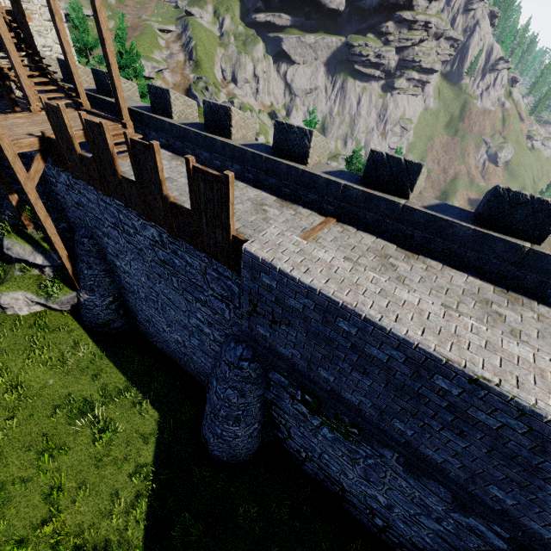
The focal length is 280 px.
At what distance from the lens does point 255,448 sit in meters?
9.80

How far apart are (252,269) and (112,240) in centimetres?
752

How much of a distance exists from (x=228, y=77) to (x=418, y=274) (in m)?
78.4

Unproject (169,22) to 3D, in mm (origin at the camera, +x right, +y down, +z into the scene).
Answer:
(-25834, -61394, 66938)

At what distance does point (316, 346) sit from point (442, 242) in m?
4.28

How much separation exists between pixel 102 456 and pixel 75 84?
14.3 meters

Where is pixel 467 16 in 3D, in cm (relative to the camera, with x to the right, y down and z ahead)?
(5400, -7260, 7731)

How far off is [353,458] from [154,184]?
861cm

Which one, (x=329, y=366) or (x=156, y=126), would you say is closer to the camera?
(x=329, y=366)

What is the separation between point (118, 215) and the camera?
8633mm

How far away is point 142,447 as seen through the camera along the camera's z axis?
9.89m

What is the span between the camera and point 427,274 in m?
6.48

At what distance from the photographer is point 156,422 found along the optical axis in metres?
10.6

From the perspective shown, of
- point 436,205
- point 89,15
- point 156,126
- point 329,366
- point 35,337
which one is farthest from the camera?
point 89,15

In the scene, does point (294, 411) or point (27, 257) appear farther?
point (27, 257)

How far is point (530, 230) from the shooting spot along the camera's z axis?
582cm

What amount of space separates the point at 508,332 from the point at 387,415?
2.95 meters

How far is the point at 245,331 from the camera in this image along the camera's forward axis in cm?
646

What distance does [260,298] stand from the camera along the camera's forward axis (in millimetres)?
5402

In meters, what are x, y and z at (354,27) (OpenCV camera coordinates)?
(20.80, -65.36, 72.75)

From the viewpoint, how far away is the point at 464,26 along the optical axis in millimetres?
77938

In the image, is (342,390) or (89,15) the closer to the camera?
(342,390)

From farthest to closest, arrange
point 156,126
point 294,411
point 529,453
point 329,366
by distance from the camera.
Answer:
point 156,126
point 294,411
point 329,366
point 529,453
